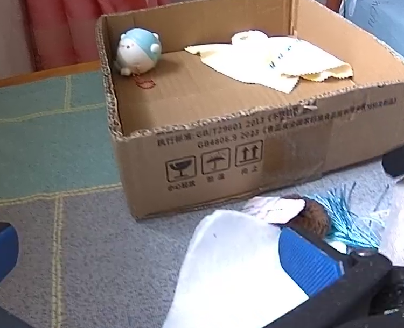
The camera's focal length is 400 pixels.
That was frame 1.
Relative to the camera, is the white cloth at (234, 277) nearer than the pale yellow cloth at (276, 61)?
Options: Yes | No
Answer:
Yes
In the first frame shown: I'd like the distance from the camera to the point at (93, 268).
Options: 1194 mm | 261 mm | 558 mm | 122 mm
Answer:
261 mm
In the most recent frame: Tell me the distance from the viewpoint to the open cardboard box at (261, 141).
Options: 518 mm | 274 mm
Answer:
274 mm
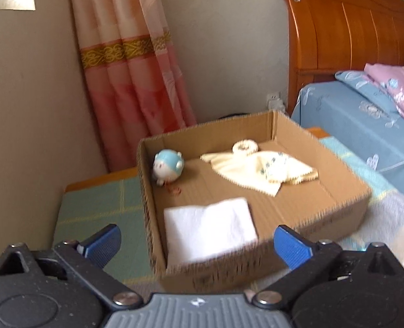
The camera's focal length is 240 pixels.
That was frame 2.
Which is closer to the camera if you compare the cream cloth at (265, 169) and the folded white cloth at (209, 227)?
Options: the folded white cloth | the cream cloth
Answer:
the folded white cloth
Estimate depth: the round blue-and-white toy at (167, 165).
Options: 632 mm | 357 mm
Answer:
357 mm
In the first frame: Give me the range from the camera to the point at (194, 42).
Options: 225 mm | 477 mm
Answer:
477 mm
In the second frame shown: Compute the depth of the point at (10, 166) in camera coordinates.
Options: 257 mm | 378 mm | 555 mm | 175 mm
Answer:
257 mm
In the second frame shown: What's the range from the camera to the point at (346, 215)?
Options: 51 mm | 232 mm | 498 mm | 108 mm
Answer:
232 mm
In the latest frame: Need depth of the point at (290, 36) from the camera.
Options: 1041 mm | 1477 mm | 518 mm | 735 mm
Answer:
1041 mm
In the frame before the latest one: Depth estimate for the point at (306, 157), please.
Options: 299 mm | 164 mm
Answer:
299 mm
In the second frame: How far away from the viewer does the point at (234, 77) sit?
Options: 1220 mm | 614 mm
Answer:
1220 mm
